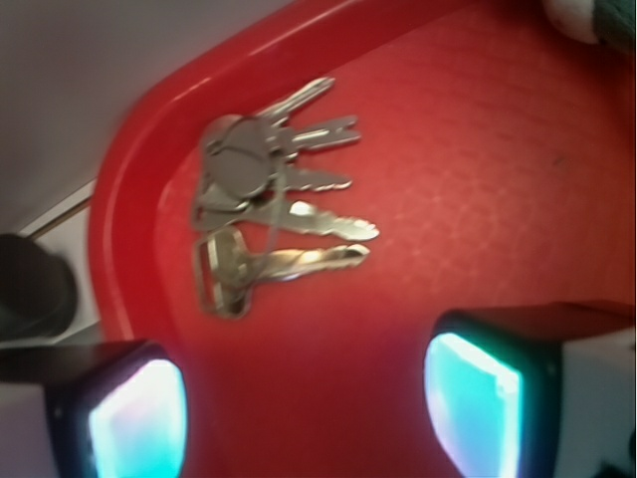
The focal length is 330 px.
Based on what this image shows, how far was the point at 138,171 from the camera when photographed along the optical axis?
10.9cm

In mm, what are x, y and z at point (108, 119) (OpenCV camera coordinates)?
(-66, -43, 109)

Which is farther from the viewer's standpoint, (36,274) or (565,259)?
(36,274)

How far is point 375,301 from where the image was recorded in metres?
0.10

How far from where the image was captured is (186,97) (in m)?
0.10

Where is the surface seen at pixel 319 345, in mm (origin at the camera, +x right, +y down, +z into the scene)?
(5, 30, 99)

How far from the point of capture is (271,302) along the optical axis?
0.338ft

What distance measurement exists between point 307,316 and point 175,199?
0.199 feet

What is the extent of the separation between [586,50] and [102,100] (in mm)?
153

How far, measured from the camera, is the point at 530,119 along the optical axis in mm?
91

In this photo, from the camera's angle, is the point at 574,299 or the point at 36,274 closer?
the point at 574,299

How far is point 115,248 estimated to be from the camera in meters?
0.10

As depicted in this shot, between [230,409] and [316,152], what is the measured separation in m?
0.09

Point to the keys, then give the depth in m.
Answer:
[270, 205], 0.103 m

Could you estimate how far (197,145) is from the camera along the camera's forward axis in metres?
0.11

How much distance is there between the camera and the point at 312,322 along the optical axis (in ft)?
0.33

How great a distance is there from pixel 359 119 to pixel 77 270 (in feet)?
0.40
